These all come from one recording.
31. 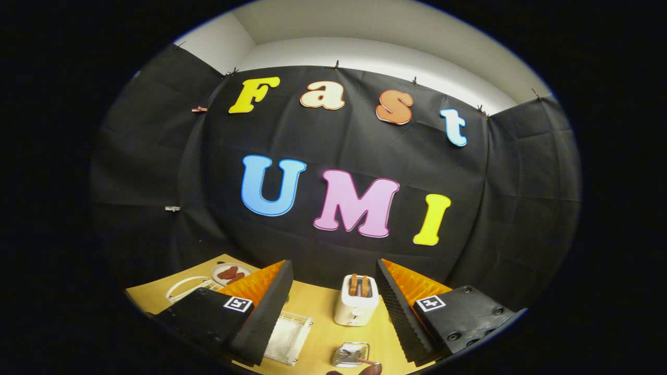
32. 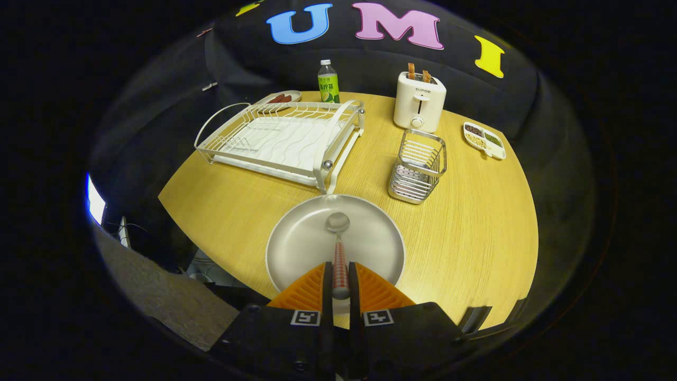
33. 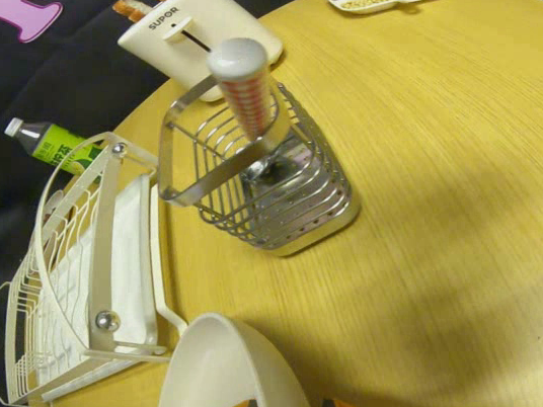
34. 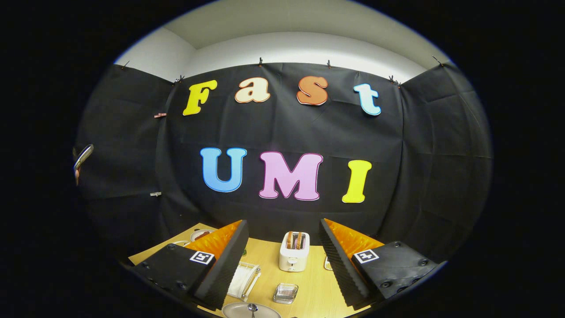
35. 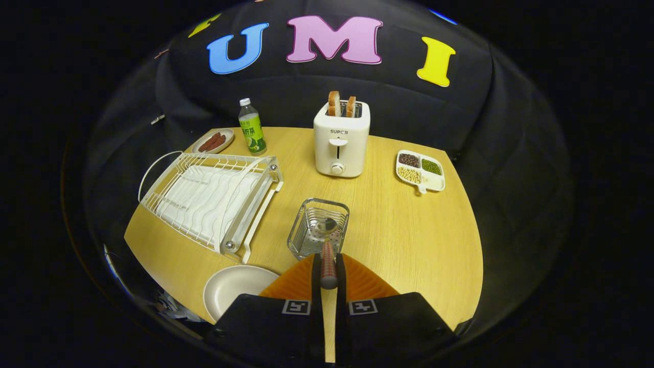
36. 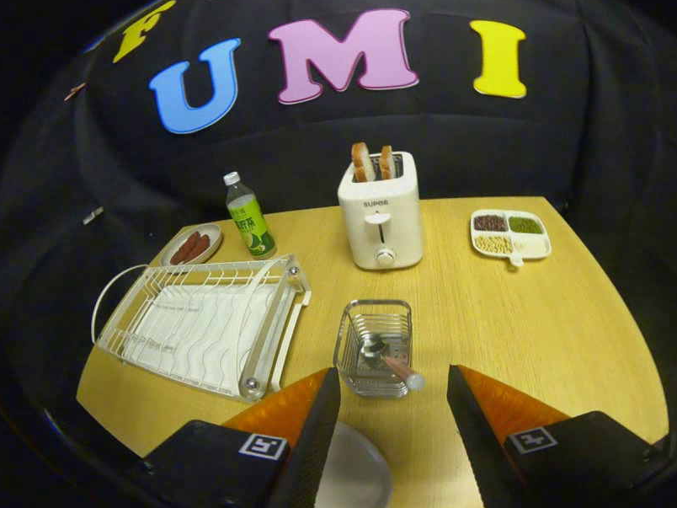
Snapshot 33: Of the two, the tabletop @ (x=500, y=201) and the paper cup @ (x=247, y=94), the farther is the tabletop.
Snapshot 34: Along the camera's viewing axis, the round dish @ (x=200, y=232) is 69.9 centimetres out.
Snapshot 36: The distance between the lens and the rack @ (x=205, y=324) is 43.5 centimetres.
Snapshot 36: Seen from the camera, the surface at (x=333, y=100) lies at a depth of 59.0 centimetres.
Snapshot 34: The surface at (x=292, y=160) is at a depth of 81.5 centimetres.
